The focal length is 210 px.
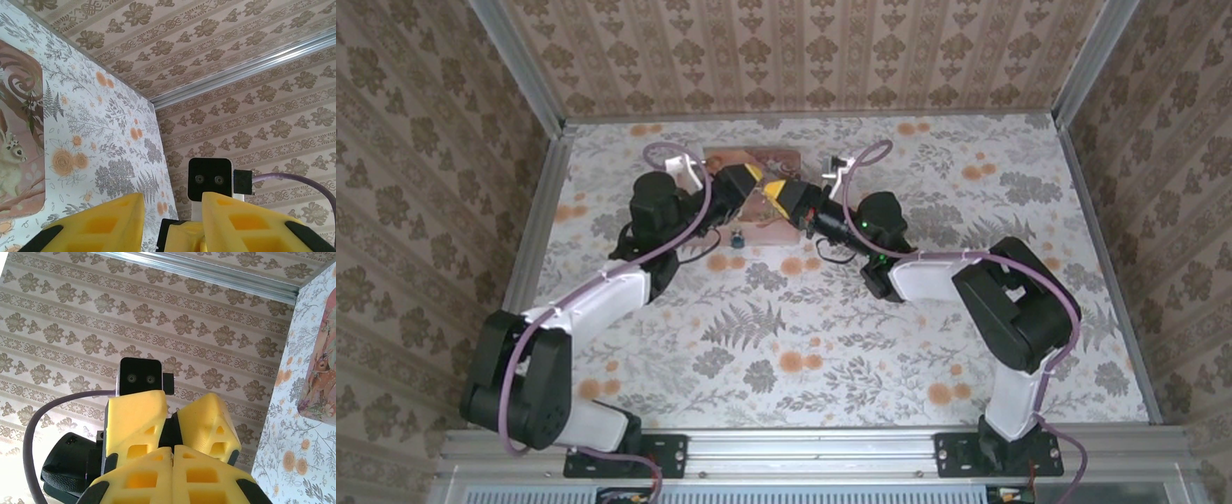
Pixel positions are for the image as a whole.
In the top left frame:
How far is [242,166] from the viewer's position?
73.2 cm

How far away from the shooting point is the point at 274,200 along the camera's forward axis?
2.207ft

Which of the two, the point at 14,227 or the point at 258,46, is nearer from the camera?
the point at 14,227

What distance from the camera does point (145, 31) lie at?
0.521 m

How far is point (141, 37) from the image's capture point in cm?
54.2

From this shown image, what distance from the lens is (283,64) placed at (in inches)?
29.75

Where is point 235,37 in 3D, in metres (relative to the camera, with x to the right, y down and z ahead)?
(0.204, -0.272, 0.626)

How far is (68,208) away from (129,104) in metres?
0.381

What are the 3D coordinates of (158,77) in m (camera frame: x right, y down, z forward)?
(-0.042, -0.178, 0.744)

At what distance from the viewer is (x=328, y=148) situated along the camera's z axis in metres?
0.651

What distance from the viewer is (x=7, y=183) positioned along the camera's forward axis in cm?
17.6

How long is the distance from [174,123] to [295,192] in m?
0.493

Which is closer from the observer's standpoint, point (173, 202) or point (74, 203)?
point (74, 203)

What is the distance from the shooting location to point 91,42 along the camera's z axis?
0.514 metres

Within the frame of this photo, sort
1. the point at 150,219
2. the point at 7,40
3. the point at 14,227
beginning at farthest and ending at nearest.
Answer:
the point at 150,219
the point at 7,40
the point at 14,227

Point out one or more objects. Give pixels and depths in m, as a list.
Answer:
- pink illustrated tin [16, 131]: 0.196 m

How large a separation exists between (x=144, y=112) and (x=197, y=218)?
0.573 m

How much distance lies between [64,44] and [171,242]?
18.37 inches
